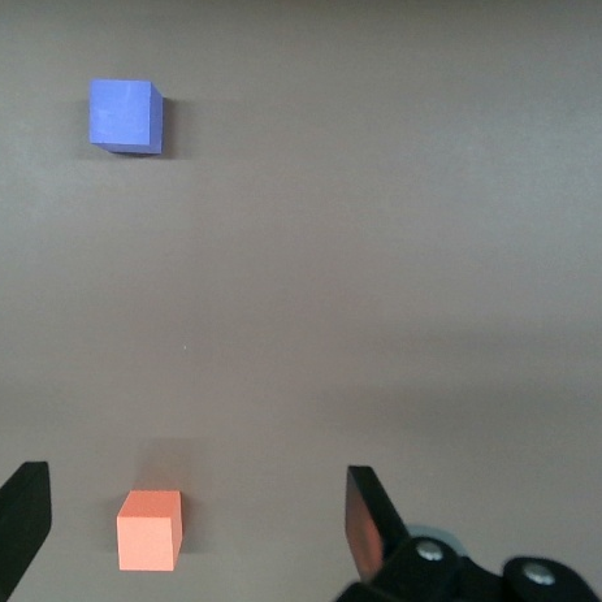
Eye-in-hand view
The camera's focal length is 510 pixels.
<question>With the gripper held still, toward which side of the image should the purple block located at x=125, y=115 be moved to come in line with it?</question>
<answer>right</answer>
<question>From the gripper, is the orange block located at x=151, y=531 toward the left or right edge of the image?</question>
<answer>left</answer>
